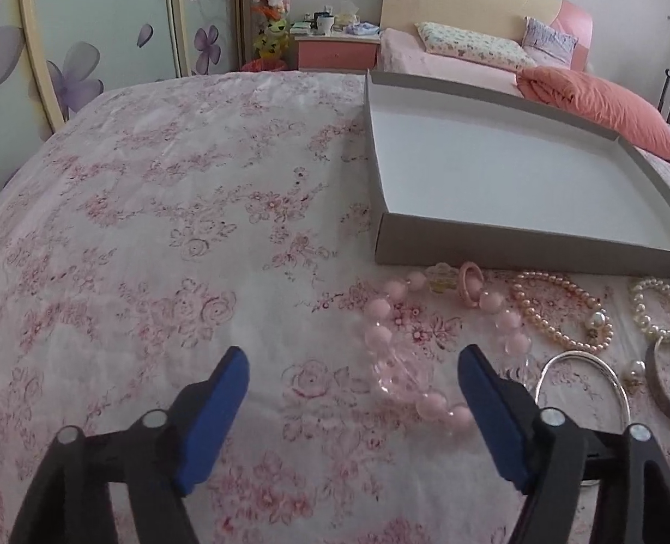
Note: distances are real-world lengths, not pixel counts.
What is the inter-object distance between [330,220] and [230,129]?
141 mm

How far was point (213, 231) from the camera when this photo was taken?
18.3cm

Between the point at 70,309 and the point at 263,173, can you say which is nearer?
the point at 70,309

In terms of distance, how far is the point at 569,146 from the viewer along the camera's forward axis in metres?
0.281

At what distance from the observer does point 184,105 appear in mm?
293

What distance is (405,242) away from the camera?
6.15 inches

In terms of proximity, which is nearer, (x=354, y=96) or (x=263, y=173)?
(x=263, y=173)

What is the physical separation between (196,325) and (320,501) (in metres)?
0.094

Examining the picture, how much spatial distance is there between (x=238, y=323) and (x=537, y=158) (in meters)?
0.282

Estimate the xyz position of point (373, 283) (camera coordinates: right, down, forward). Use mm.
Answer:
(19, 6, 165)

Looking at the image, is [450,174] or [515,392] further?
[450,174]

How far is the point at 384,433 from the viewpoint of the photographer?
0.395 feet

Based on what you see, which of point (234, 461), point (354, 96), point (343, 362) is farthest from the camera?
point (354, 96)

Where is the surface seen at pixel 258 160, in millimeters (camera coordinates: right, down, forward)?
(-56, -80, 227)

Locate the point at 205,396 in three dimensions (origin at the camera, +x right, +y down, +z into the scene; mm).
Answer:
(-37, 35, 85)

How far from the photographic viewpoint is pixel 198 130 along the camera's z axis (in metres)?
0.256

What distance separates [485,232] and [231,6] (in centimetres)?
213.5

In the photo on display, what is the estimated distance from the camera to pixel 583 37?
1.369m

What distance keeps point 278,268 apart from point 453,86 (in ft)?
0.824

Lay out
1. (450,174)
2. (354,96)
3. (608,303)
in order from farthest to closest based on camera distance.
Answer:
(354,96) > (450,174) > (608,303)

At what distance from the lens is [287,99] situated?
29.5 cm

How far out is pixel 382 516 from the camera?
9.9 cm

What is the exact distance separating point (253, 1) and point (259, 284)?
205.7 centimetres
